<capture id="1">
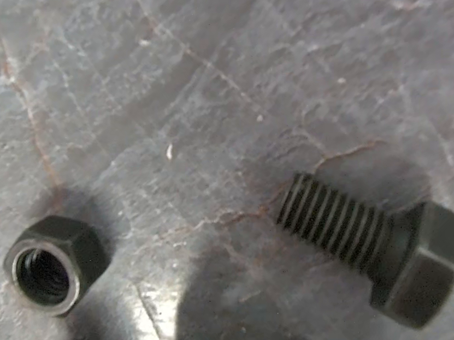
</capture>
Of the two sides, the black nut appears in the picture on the left.
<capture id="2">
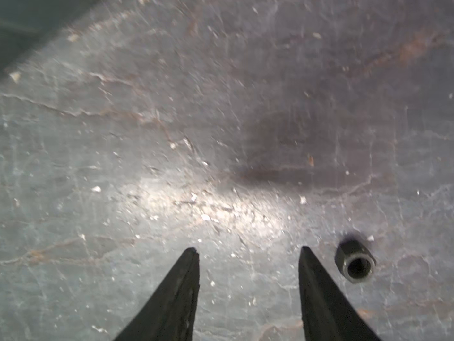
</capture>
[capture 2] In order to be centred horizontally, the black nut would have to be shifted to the left.
